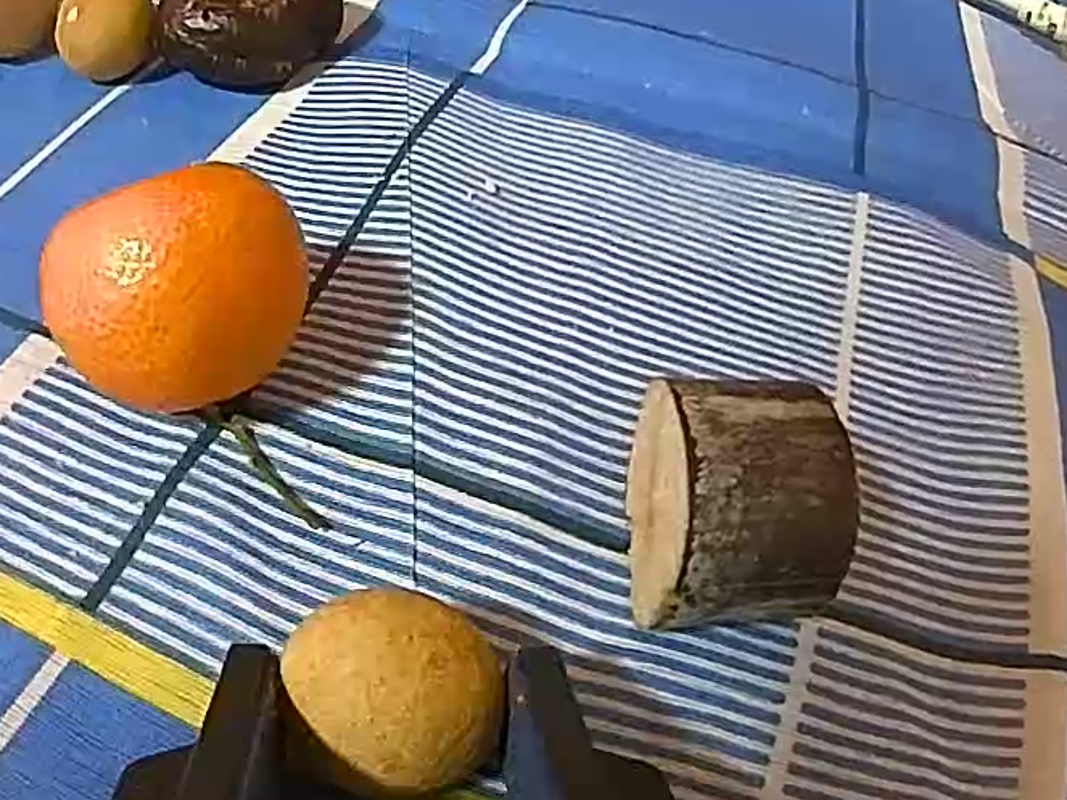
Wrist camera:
Would a rightward swipe starting at the larger bright orange tangerine at x=174, y=282, as seen by the camera, head toward the small tan-green round fruit at x=390, y=673?
yes
Which appears later when sweeping across the photo from left to right, the small tan-green round fruit at x=390, y=673 or the larger bright orange tangerine at x=174, y=282?
the small tan-green round fruit
If you swept your eyes down from the top edge of the picture, which of the small tan-green round fruit at x=390, y=673 or the larger bright orange tangerine at x=174, y=282 would you come to first?
the larger bright orange tangerine
Is it correct to say that the small tan-green round fruit at x=390, y=673 sits nearer to the camera than the dark brown fruit at x=247, y=20?
yes
